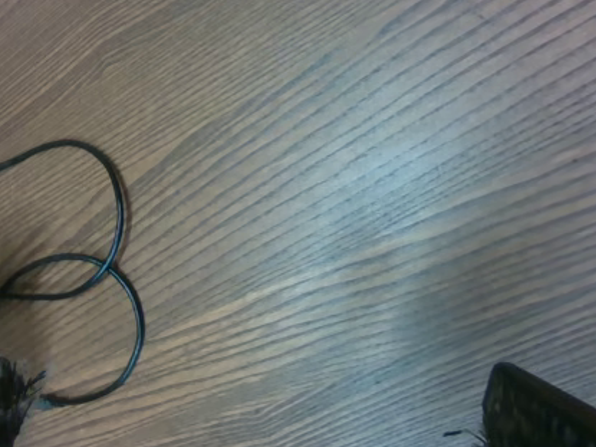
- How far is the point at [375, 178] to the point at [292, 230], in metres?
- about 0.063 m
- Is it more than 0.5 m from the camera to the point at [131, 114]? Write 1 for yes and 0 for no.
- 0
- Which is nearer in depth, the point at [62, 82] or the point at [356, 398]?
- the point at [356, 398]
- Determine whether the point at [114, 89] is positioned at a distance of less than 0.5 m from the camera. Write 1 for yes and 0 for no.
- 1
